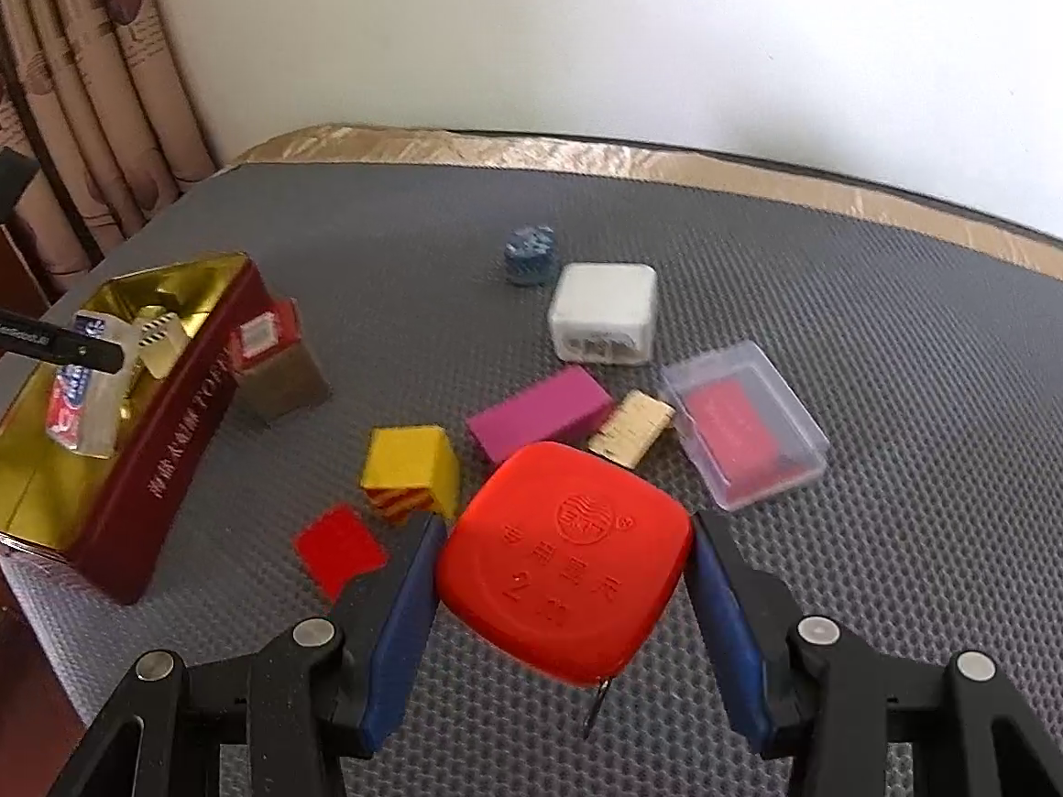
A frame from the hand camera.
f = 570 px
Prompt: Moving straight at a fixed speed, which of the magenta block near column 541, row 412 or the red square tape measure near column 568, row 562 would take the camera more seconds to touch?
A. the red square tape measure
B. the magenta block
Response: B

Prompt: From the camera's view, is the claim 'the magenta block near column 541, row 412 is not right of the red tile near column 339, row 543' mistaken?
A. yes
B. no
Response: A

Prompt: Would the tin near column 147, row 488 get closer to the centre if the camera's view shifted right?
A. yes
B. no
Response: B

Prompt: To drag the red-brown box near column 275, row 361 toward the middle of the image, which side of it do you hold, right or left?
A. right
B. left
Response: A

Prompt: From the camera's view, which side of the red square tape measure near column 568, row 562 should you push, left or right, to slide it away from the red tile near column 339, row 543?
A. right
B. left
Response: B

